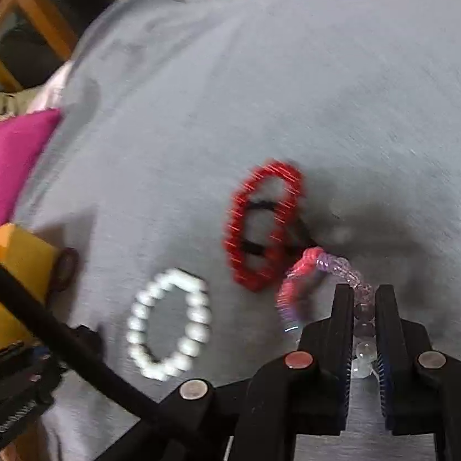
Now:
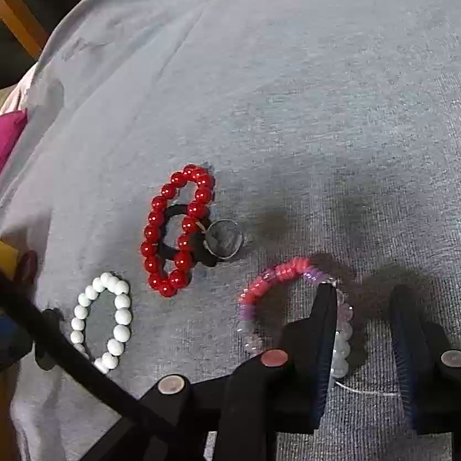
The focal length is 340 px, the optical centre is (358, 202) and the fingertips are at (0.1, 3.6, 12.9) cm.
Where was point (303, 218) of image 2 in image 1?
[403, 215]
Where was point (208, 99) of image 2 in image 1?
[280, 99]
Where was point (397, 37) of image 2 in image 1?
out of view
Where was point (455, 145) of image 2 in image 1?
out of view
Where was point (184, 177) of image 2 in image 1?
[269, 173]
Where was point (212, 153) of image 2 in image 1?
[295, 150]
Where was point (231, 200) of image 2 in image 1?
[323, 196]
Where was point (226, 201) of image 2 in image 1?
[318, 196]
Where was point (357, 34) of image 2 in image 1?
[424, 42]
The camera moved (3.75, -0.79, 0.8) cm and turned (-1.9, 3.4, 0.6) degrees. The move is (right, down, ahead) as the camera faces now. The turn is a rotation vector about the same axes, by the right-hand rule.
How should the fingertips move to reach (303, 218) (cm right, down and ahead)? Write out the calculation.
Same point in image 1: (403, 215)
Lens distortion: small
With the camera's turn undone = (403, 215) rotated by (1.9, -3.4, -0.6) degrees = (383, 203)
Shift in x = 383 − 303 = 80 px
Pixels from centre = 383 − 358 = 25 px
Depth = (focal length × move right − pixels from centre × move ahead) ÷ shift = (340 × 3.75 − 25 × 0.8) ÷ 80 = (1275 − 20) ÷ 80 = 1255 ÷ 80 = 15.7 cm
Right of the camera = (x − centre x) × depth ÷ focal length = (303 − 358) × 15.7 ÷ 340 = -2.5 cm
Down from the camera = (y − centre y) × depth ÷ focal length = (218 − 202) × 15.7 ÷ 340 = 0.7 cm
Offset = (right, down, depth) − fingertips = (-2.5, 0.7, 15.7) − (0.1, 3.6, 12.9) = (-2.6, -2.9, 2.8) cm
Would the fingertips close on that exact spot? no
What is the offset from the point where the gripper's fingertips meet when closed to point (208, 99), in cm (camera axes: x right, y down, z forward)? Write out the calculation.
Same point in image 1: (280, 99)
Lens distortion: too large to triangulate
Estimated depth ≈ 23.0 cm
Right of the camera ≈ -11.3 cm
Down from the camera ≈ -7.8 cm
Offset = (right, down, depth) − fingertips = (-11.3, -7.8, 23.0) − (0.1, 3.6, 12.9) = (-11.4, -11.4, 10.1) cm
Would the fingertips close on that exact spot? no
